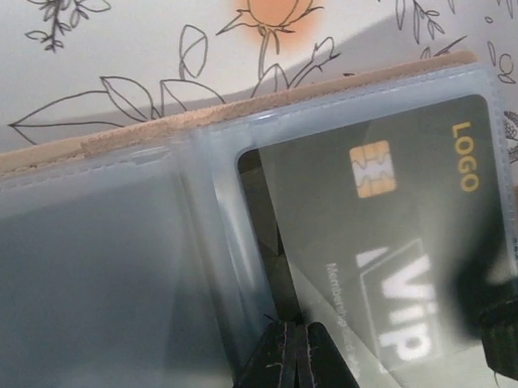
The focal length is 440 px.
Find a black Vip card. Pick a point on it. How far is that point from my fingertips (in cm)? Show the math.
Where the fingertips would meet: pixel (297, 346), depth ≈ 9.5 cm
Black Vip card: pixel (389, 244), depth ≈ 9.9 cm
Forward = object depth − fingertip depth = 9.9 − 9.5 = 0.4 cm
Right of the fingertips ≈ 2.1 cm
Down from the fingertips ≈ -2.2 cm
Straight-line distance = √(forward² + right² + down²) = √(0.4² + 2.1² + (-2.2)²) = 3.1 cm
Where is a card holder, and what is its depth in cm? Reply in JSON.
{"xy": [69, 310], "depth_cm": 7.6}
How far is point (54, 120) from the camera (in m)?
0.078
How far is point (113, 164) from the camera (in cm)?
7.9
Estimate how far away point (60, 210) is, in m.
0.074
